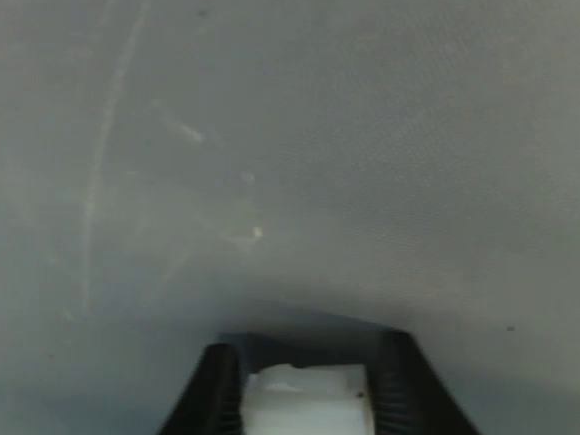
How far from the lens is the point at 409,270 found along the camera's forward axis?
10.6 centimetres

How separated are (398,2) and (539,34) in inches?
0.78

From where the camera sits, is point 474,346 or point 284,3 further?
point 474,346

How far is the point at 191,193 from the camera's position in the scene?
0.343 ft

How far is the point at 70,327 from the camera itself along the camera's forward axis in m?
0.124

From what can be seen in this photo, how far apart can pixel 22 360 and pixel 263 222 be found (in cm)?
6.6

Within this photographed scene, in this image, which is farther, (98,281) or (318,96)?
(98,281)

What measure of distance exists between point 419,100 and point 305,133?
0.018 meters

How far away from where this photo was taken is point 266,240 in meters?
0.107

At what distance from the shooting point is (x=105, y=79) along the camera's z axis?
0.096m

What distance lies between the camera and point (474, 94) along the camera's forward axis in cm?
9.0

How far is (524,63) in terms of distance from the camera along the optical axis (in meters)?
0.087

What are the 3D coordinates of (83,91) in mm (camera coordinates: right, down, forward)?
(-33, -20, 98)

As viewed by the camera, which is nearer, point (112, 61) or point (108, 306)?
point (112, 61)

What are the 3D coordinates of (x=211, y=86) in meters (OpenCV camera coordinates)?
(-0.012, -0.020, 0.095)

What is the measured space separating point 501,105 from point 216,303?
0.201 ft

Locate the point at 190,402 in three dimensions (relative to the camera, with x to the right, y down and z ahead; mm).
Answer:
(-16, 29, 95)

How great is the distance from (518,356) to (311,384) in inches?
1.49

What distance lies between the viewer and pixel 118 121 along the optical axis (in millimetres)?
100

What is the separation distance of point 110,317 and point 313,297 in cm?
4.2

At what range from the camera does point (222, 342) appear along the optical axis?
0.395 ft
